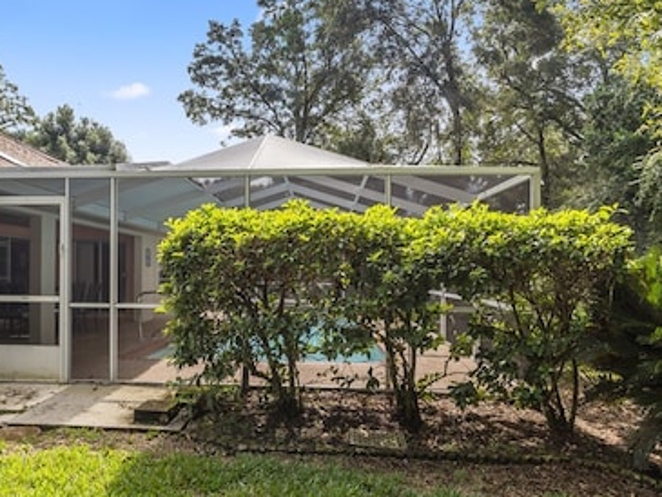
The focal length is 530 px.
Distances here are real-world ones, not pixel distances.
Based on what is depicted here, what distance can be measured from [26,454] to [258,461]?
6.93ft

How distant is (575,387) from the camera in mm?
5376

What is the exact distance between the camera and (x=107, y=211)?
7.35m

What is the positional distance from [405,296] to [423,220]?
81cm

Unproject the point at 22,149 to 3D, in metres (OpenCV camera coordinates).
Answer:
(-7.83, -2.50, 12.96)

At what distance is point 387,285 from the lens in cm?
494

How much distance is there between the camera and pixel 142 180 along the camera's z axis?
731 centimetres

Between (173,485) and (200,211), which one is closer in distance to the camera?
(173,485)

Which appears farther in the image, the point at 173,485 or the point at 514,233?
the point at 514,233

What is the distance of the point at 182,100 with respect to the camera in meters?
27.9

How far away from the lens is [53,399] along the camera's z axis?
633cm

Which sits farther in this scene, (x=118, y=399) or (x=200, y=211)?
(x=118, y=399)

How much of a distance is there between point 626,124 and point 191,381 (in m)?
15.9

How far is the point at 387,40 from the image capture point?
24171 mm

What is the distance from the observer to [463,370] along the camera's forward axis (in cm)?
632

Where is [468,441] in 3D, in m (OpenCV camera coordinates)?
(1.31, 1.88, 5.24)

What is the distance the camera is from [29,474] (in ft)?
13.0

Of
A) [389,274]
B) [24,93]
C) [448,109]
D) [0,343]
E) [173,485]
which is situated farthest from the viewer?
[24,93]

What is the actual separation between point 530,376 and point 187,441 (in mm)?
3307

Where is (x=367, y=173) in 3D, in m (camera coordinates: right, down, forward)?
(0.45, -0.98, 7.18)

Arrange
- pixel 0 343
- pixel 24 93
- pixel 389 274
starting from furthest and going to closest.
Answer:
1. pixel 24 93
2. pixel 0 343
3. pixel 389 274

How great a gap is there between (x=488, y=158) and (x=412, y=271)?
67.5 ft

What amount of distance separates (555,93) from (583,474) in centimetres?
1973
